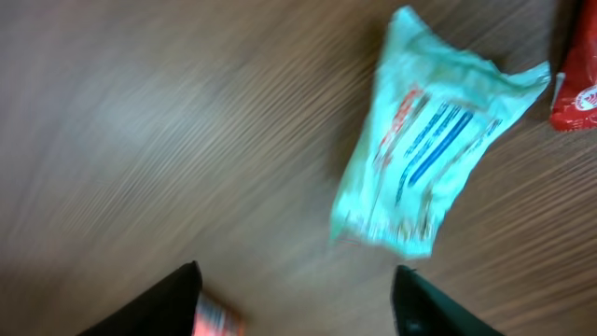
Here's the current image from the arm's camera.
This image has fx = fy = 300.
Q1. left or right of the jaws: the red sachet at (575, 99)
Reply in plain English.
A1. Measured against the claw, the red sachet at (575, 99) lies right.

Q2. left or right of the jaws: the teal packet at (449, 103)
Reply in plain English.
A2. Measured against the claw, the teal packet at (449, 103) lies right.

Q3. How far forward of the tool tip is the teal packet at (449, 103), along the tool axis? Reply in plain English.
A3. The approach depth from the fingertips to the teal packet at (449, 103) is about 64 millimeters.

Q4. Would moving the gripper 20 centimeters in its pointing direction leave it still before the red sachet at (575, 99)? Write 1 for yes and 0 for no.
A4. 0

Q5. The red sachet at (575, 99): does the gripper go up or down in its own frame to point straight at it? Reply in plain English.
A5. For pointing at the red sachet at (575, 99), the required vertical shift in the gripper frame is up.

